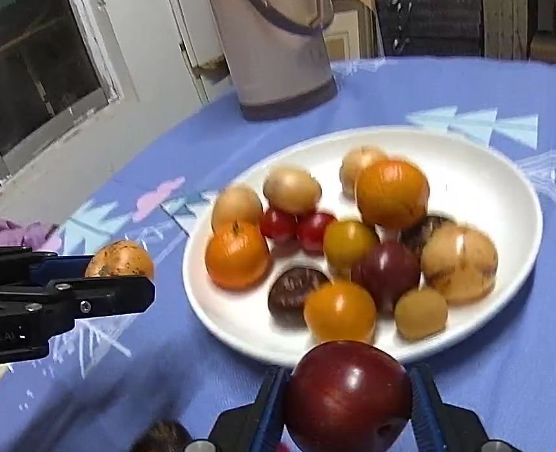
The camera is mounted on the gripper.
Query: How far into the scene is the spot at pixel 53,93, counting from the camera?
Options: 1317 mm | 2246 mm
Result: 1317 mm
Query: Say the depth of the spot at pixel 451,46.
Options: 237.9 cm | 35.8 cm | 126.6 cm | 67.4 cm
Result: 126.6 cm
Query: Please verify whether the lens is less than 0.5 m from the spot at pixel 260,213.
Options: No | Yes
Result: Yes
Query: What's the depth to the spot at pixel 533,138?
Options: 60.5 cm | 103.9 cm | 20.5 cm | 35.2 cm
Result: 35.2 cm
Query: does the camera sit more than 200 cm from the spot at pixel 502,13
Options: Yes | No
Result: No
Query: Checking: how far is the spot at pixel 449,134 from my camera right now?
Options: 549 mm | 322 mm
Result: 322 mm
